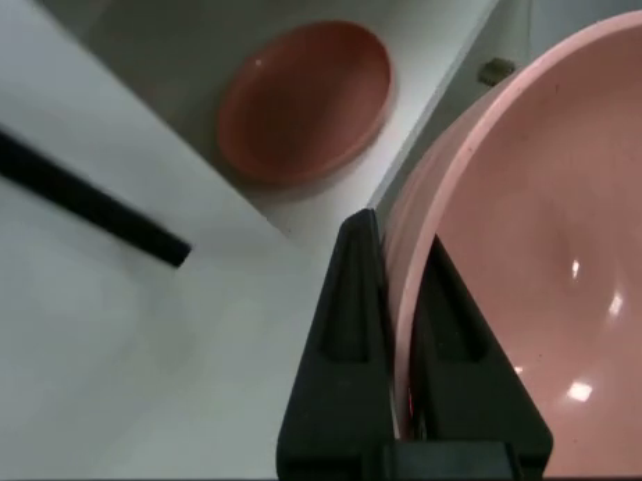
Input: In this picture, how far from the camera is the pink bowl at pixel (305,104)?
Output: Somewhere near 39.2 centimetres.
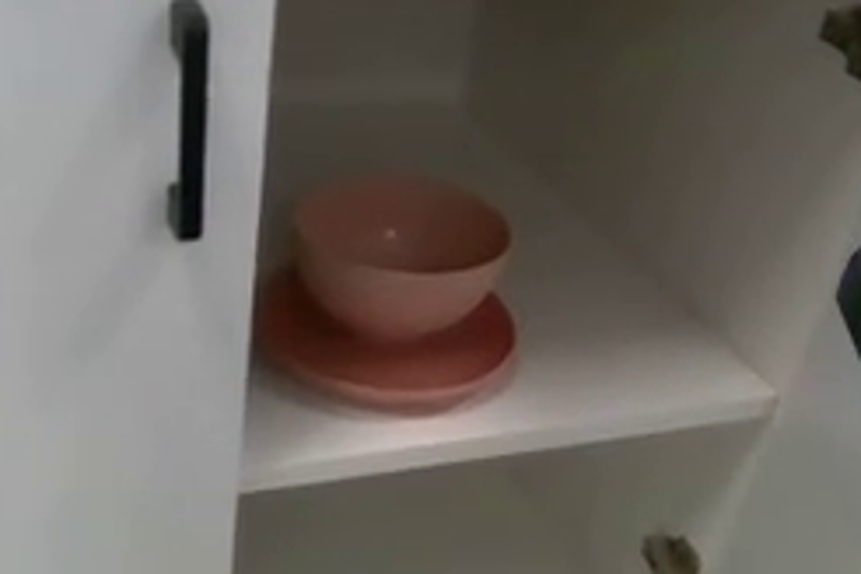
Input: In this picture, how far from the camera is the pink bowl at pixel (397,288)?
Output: Somewhere near 69.8 centimetres.
